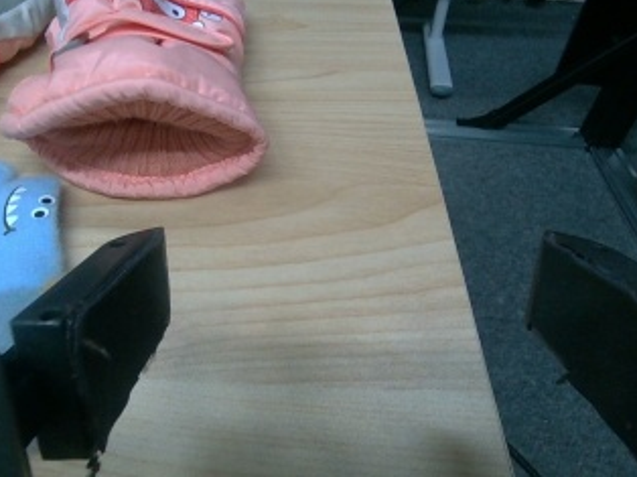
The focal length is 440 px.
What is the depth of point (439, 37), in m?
1.553
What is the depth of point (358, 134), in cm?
20.3
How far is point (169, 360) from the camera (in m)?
0.126
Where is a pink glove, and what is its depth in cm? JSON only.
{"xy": [112, 112], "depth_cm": 14.6}
